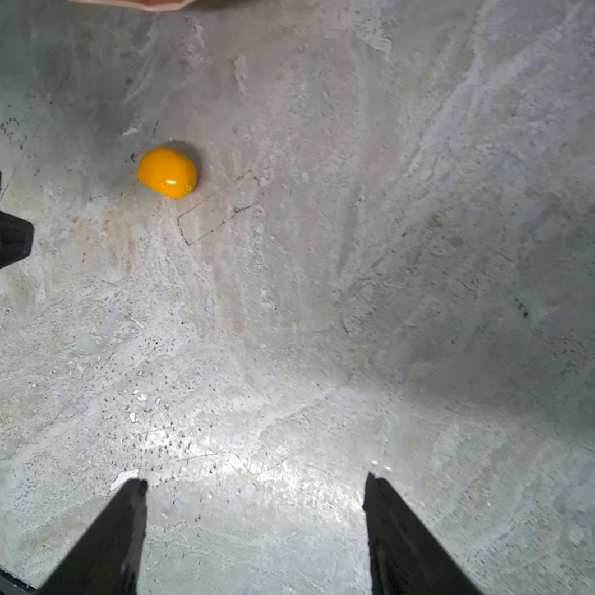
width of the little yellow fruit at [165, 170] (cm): 2.3
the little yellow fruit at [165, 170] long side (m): 0.036
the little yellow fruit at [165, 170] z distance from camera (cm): 21.4
